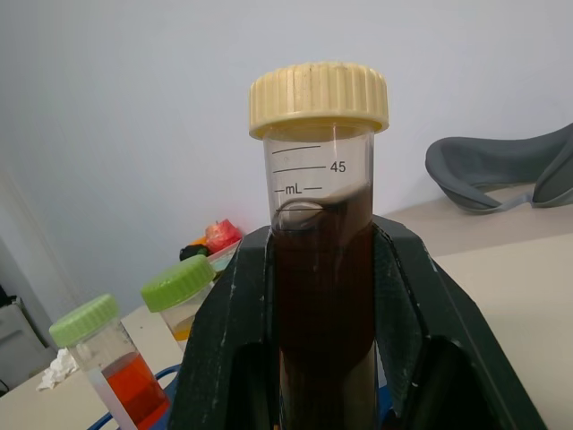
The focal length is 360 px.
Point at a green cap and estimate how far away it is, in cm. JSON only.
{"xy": [185, 278], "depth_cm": 15.8}
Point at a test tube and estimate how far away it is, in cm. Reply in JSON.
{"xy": [319, 112], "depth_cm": 7.0}
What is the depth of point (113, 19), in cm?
74.0
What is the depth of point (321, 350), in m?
0.078
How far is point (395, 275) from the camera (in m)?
0.069
